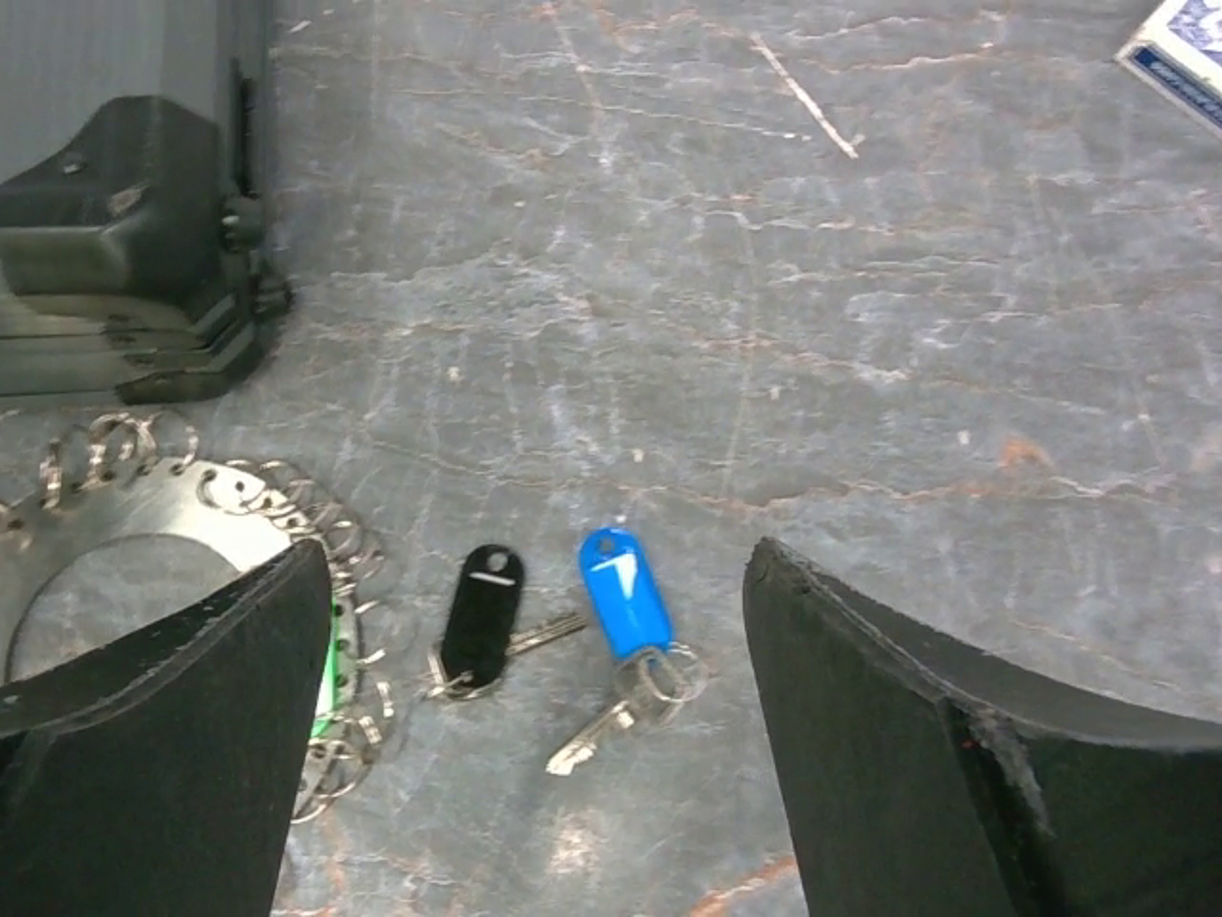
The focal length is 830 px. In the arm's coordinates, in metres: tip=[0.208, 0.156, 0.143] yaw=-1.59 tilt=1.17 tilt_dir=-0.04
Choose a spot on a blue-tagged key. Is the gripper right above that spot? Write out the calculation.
Blue-tagged key: at (613, 568)
Where the gripper would land: (525, 621)
Error right in the image ≈ 0.031 m
Error up in the image ≈ 0.018 m
Image right, in the arm's axes = (cos(yaw), sin(yaw)) = (cos(-1.59), sin(-1.59)) = (-0.019, -1.000)
Image up, in the arm's axes = (-sin(yaw), cos(yaw)) = (1.000, -0.019)
Move = error right * image right + error up * image up = 0.031 * (-0.019, -1.000) + 0.018 * (1.000, -0.019) = (0.017, -0.031) m
New position = tip + move = (0.208, 0.156) + (0.017, -0.031) = (0.225, 0.125) m
Distance to move = sqrt(0.017^2 + (-0.031)^2) = 0.035 m
Lined up (within 0.02 m)? 0.035 >= 0.02, so no
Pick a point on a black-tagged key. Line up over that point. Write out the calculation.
Black-tagged key: at (474, 650)
Where the gripper would land: (525, 621)
Error right in the image ≈ -0.017 m
Error up in the image ≈ -0.009 m
Image right, in the arm's axes = (cos(yaw), sin(yaw)) = (cos(-1.59), sin(-1.59)) = (-0.019, -1.000)
Image up, in the arm's axes = (-sin(yaw), cos(yaw)) = (1.000, -0.019)
Move = error right * image right + error up * image up = -0.017 * (-0.019, -1.000) + (-0.009) * (1.000, -0.019) = (-0.009, 0.017) m
New position = tip + move = (0.208, 0.156) + (-0.009, 0.017) = (0.199, 0.173) m
Distance to move = sqrt((-0.009)^2 + 0.017^2) = 0.019 m
Lined up before moving (within 0.02 m)? 0.019 < 0.02, so yes
